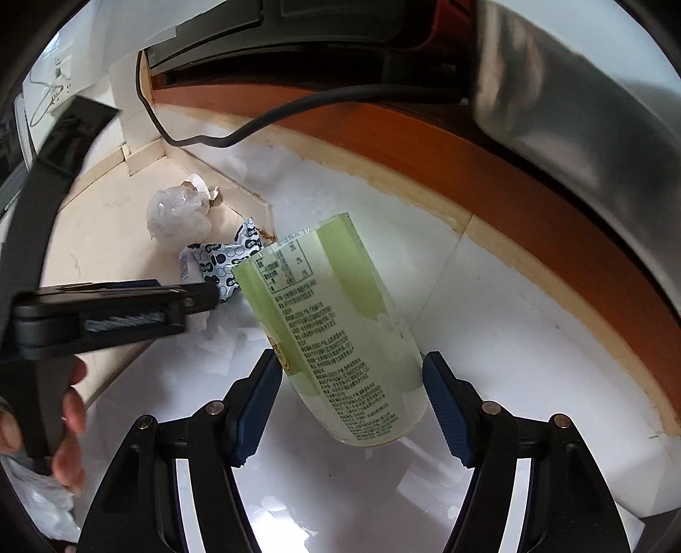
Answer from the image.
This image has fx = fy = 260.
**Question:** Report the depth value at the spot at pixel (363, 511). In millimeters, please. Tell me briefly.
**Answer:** About 135 millimeters.

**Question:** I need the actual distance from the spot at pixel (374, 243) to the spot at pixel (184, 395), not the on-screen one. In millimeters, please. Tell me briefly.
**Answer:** About 191 millimeters, straight-line.

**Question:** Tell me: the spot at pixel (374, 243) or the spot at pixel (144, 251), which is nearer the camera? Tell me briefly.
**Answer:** Going with the spot at pixel (374, 243).

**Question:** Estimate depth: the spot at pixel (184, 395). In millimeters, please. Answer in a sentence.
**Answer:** The camera is 171 millimeters from the spot at pixel (184, 395).

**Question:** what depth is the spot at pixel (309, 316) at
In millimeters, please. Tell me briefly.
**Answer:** Depth: 94 millimeters.

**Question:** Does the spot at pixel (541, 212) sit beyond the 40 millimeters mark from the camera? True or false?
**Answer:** true

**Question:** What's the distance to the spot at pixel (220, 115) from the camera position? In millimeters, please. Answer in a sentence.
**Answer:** It's 195 millimeters away.

